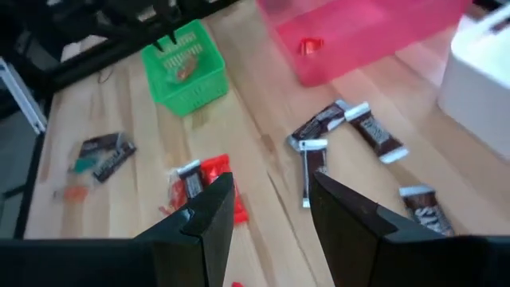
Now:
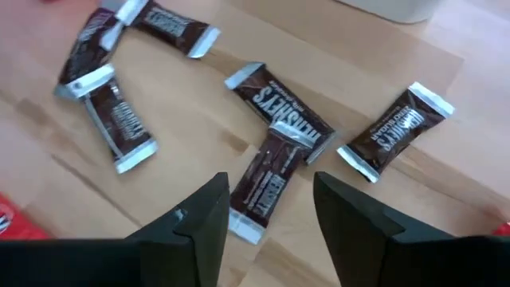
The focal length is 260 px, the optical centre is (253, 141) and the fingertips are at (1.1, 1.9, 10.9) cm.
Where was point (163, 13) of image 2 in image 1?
[374, 124]
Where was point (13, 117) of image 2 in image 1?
[258, 142]
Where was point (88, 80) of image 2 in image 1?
[310, 143]
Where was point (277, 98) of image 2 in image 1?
[435, 220]
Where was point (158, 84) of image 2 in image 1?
[350, 166]
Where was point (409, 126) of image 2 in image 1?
out of view
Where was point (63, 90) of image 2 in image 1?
[293, 141]
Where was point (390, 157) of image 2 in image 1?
out of view
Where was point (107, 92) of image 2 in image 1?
[319, 156]
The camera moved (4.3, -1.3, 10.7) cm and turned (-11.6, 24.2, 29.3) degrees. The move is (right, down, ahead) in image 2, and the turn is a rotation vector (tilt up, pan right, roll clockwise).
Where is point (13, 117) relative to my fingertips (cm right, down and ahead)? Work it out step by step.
In image 1: (258, 142)
Lens distortion: small
With the camera's turn undone = (258, 142) rotated by (11.6, -24.2, -29.3) degrees = (131, 115)
Shift in x = 131 − 13 = 118 px
Pixels from centre = 131 − 253 = -122 px
Depth = (focal length × move right − pixels from centre × move ahead) / shift = (260 × 4.3 − (-122) × 10.7) / 118 = (1118 − (-1305.4)) / 118 = 2423.4 / 118 = 20.5 cm
Right of the camera ≈ -19.2 cm
Down from the camera ≈ -1.9 cm
From the fingertips = (right, down, depth) − fingertips = (-19.2, -1.9, 20.5) − (1.1, 1.9, 10.9) = (-20.3, -3.8, 9.6) cm
If I closed now, would that point be between the fingertips? no
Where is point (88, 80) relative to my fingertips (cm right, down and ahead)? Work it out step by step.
In image 1: (310, 143)
Lens distortion: small
With the camera's turn undone = (310, 143) rotated by (11.6, -24.2, -29.3) degrees = (183, 91)
Shift in x = 183 − 88 = 95 px
Pixels from centre = 183 − 253 = -70 px
Depth = (focal length × move right − pixels from centre × move ahead) / shift = (260 × 4.3 − (-70) × 10.7) / 95 = (1118 − (-749)) / 95 = 1867 / 95 = 19.7 cm
Right of the camera = (x − centre x) × depth / focal length = (88 − 253) × 19.7 / 260 = -12.5 cm
Down from the camera = (y − centre y) × depth / focal length = (80 − 141) × 19.7 / 260 = -4.6 cm
From the fingertips = (right, down, depth) − fingertips = (-12.5, -4.6, 19.7) − (1.1, 1.9, 10.9) = (-13.6, -6.5, 8.8) cm
If I closed now, would that point be between the fingertips? no
